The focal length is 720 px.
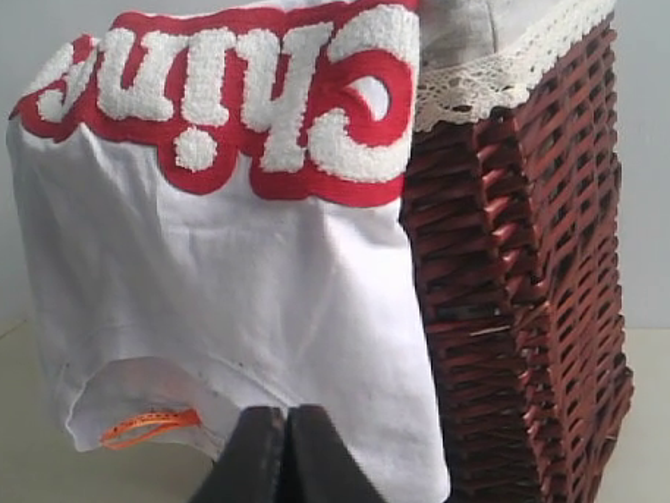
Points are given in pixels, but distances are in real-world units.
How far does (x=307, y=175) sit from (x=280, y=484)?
0.689 ft

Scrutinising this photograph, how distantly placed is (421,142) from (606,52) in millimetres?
198

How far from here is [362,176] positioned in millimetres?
294

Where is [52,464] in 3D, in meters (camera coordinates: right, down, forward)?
(-0.293, 0.220, 0.731)

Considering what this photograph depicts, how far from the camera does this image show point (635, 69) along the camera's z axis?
595 mm

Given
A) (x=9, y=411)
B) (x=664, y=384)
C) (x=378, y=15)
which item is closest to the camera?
(x=378, y=15)

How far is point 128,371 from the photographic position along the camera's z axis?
39.4cm

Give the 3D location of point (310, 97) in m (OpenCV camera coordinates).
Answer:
(-0.011, -0.064, 0.303)

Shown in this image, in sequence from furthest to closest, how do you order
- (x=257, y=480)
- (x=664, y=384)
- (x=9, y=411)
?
(x=9, y=411) > (x=664, y=384) > (x=257, y=480)

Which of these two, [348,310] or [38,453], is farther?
[38,453]

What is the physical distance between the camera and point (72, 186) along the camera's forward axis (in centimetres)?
36.2

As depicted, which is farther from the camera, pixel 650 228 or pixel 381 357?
pixel 650 228

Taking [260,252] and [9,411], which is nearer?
[260,252]

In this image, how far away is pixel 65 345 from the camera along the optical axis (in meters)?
0.405

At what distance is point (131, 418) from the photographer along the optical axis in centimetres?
38.2

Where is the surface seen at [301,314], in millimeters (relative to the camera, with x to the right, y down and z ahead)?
(-15, 28, 319)

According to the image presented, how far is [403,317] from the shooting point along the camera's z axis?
0.323 meters

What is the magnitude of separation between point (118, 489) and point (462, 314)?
437 millimetres

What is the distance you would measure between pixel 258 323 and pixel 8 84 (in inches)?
28.85

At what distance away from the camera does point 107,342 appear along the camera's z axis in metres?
0.384

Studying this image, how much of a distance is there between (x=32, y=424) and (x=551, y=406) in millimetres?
639

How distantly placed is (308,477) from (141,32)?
30.7 centimetres

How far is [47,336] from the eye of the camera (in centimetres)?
41.2
